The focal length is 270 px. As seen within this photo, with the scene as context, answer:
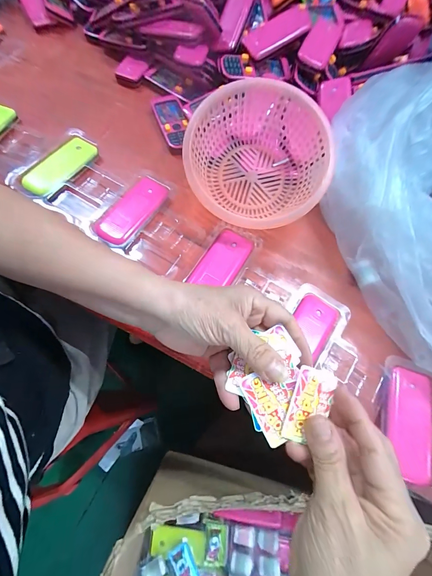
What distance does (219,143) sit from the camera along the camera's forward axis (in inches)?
14.21

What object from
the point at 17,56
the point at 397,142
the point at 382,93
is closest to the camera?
the point at 397,142

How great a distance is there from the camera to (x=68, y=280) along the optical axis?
218 millimetres

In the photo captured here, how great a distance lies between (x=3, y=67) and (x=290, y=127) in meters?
0.454

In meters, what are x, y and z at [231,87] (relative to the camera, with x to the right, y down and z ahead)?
(0.018, -0.226, 0.303)

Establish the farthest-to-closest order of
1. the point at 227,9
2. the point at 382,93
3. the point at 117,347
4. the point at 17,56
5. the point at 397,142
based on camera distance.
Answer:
the point at 117,347 > the point at 17,56 > the point at 227,9 > the point at 382,93 > the point at 397,142

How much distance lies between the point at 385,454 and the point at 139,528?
0.781 feet

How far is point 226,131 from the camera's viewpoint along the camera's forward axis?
358 millimetres

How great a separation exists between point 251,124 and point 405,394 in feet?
1.218

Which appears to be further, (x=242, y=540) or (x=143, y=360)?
(x=143, y=360)

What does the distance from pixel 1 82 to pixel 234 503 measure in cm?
64.6

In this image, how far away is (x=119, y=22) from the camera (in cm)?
39.5

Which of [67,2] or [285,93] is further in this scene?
[67,2]

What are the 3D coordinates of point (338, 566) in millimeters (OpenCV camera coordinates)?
(67, 153, 148)

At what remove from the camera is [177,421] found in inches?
33.69

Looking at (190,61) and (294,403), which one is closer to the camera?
(294,403)

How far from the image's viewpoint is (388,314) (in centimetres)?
31.0

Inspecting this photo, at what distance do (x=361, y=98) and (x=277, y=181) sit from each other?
0.136m

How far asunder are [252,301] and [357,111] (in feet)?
0.950

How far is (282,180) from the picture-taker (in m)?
0.368

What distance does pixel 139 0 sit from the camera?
15.34 inches

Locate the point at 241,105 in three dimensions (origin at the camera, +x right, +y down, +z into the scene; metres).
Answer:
(0.031, -0.226, 0.333)

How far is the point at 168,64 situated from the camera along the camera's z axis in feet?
1.353
